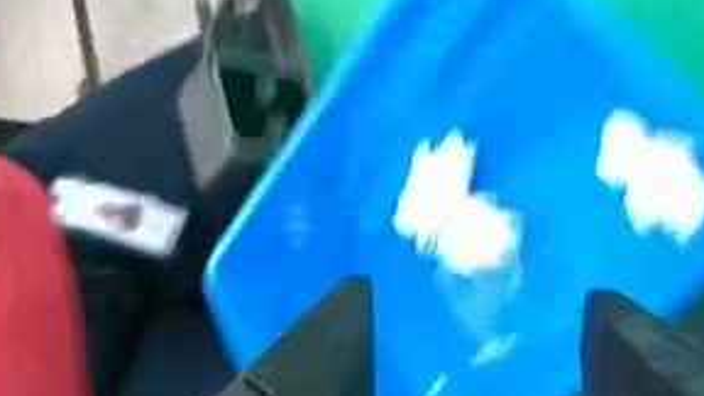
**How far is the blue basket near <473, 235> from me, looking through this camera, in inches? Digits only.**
9.7

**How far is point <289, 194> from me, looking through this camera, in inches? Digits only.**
10.2

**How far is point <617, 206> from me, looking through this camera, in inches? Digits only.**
8.7

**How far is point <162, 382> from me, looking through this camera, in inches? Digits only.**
23.9

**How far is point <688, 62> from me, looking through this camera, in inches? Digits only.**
8.9

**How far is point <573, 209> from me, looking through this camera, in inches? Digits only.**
9.2

